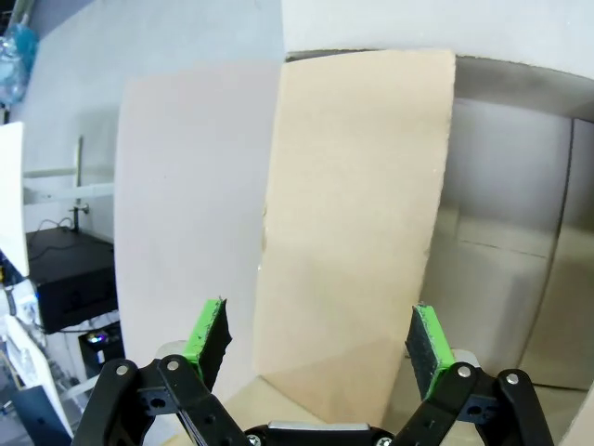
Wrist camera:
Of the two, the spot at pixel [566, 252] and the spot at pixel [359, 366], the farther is the spot at pixel [566, 252].
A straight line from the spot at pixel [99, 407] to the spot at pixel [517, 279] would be 30 centimeters long.
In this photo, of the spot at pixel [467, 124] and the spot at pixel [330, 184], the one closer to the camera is the spot at pixel [330, 184].
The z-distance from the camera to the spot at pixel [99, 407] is 7 centimeters.
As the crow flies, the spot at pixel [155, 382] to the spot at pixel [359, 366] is 13 centimeters.
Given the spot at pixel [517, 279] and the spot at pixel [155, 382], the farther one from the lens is the spot at pixel [517, 279].
